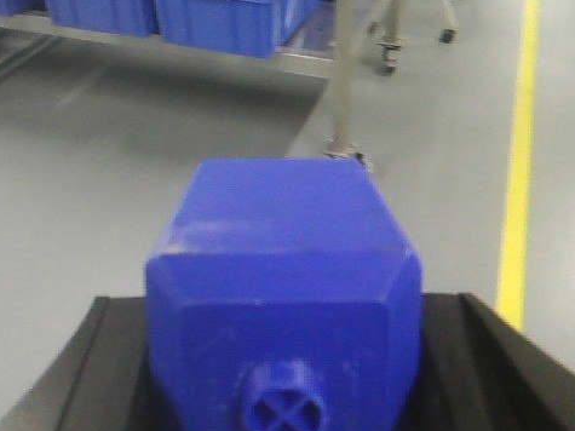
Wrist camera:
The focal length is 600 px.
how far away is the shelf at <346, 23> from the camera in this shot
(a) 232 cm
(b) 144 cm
b
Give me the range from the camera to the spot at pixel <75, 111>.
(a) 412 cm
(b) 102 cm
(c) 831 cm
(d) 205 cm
d
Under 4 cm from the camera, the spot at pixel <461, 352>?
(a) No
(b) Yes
a
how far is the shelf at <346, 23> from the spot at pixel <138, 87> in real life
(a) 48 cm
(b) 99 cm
b
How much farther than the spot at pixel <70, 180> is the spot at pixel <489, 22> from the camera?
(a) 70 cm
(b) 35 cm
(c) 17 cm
a
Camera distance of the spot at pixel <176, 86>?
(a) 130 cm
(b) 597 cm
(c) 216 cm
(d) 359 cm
c
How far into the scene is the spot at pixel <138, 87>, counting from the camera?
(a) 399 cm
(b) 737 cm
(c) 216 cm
c
